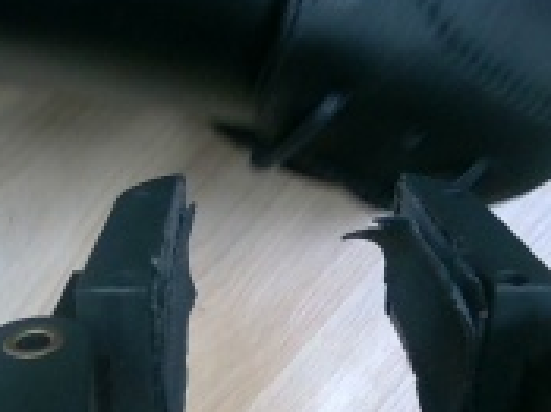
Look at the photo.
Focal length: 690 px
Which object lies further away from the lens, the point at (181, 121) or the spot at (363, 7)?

The point at (181, 121)

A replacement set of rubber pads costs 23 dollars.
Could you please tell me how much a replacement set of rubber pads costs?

23 dollars

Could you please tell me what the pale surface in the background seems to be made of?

Wood, or a wood-look material

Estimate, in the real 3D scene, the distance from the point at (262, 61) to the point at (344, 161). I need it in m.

0.035 meters

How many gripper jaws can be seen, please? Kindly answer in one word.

Two

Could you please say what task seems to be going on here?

Reaching for or handling a dark object

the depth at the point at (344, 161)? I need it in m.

0.151 meters

